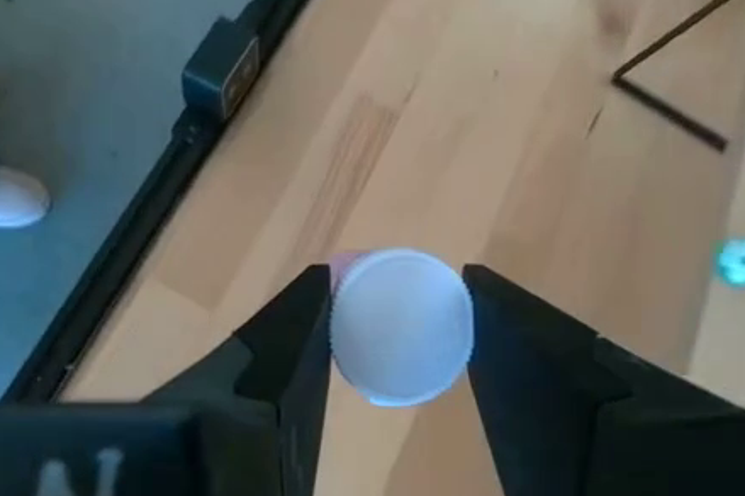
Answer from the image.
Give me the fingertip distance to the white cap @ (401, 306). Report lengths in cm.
1.4 cm
